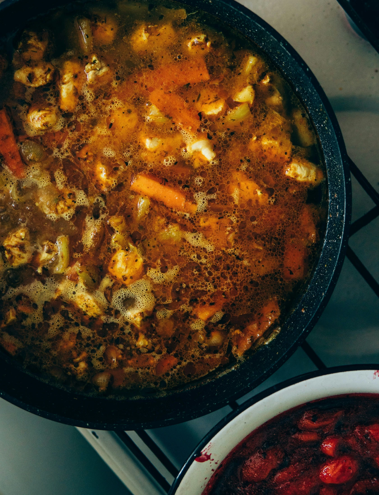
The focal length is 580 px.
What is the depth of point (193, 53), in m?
0.44
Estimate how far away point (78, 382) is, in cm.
45.9
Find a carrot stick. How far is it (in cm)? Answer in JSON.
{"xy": [162, 193], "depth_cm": 43.9}
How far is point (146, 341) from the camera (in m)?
0.45
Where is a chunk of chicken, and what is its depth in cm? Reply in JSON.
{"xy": [70, 85], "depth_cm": 43.5}
